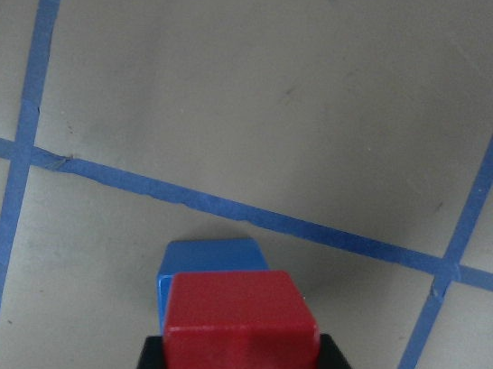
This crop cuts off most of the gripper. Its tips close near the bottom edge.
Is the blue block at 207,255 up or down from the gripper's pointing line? It's up.
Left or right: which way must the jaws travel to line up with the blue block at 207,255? From what I can see, left.
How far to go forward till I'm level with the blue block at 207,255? Around 45 millimeters to go.
